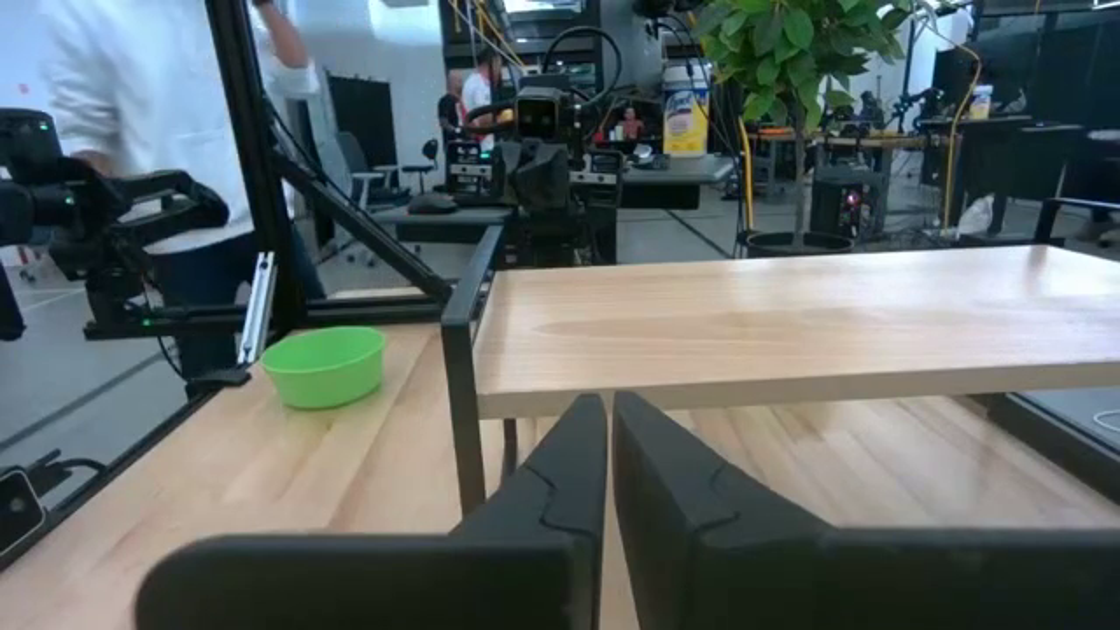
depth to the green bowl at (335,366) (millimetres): 519
